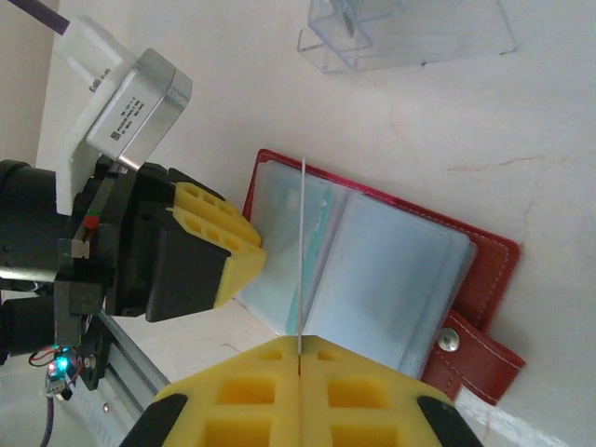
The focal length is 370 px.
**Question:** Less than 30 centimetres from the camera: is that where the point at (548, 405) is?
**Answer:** yes

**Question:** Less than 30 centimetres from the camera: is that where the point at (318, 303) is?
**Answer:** yes

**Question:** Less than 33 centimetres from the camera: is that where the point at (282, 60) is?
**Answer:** yes

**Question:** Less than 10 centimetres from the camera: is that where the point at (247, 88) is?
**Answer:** no

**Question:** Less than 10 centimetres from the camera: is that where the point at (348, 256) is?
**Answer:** no

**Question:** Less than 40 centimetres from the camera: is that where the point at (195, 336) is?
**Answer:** yes

